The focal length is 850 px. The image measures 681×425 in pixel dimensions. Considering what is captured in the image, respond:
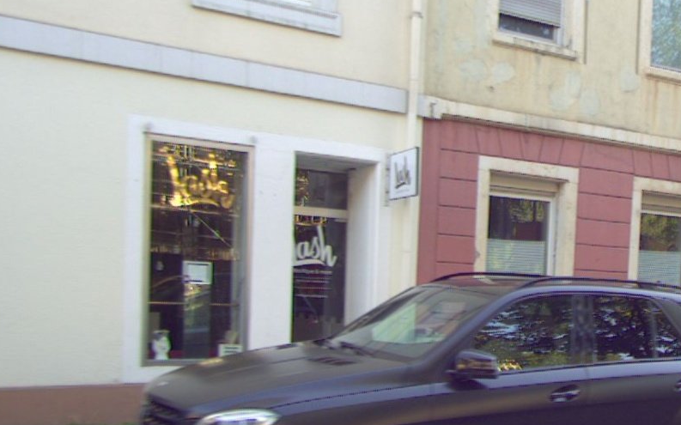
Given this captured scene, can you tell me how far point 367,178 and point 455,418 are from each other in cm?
545

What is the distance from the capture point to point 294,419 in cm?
457

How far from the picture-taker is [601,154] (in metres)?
11.1

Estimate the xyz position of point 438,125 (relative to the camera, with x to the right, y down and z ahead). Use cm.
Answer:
(122, -102, 1042)

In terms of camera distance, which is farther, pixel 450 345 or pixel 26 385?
pixel 26 385

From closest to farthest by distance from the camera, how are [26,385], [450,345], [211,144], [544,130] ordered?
1. [450,345]
2. [26,385]
3. [211,144]
4. [544,130]

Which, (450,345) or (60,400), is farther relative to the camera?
(60,400)

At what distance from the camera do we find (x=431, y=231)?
33.6ft

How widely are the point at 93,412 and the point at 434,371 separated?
474cm

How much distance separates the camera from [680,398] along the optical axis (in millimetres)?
5531

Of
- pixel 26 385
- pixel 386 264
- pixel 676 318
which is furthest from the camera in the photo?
pixel 386 264

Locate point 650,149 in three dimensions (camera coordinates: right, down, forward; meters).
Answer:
(4.32, -0.88, 11.45)

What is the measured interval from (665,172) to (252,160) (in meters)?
5.87

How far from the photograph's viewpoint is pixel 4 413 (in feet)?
27.1

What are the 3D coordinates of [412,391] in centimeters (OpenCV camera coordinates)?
(41, 98, 477)

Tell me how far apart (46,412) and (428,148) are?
4.94m

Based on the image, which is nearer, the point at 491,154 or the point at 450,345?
the point at 450,345

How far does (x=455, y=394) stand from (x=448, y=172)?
18.5ft

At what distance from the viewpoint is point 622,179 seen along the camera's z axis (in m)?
11.2

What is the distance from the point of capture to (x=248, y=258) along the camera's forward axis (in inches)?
367

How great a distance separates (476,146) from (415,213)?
3.80 ft

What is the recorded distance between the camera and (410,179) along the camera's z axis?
388 inches

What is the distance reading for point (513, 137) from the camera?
10684mm
